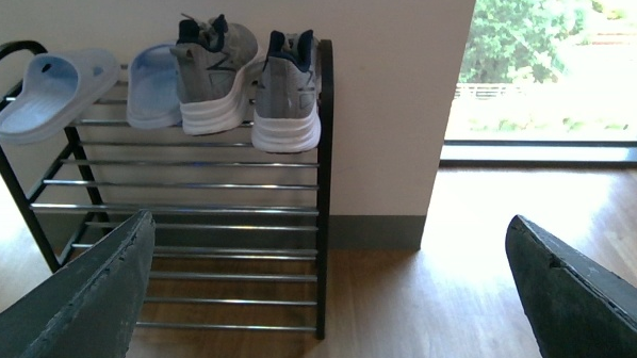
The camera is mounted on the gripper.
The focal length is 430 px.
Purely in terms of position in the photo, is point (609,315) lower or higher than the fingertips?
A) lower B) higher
A
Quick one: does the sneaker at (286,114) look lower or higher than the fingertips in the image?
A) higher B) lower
A
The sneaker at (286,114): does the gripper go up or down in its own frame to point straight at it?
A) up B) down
B
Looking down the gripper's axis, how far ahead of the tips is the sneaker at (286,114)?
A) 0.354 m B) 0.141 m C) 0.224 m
A
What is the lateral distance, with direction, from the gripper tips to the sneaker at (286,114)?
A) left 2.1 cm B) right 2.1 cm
A
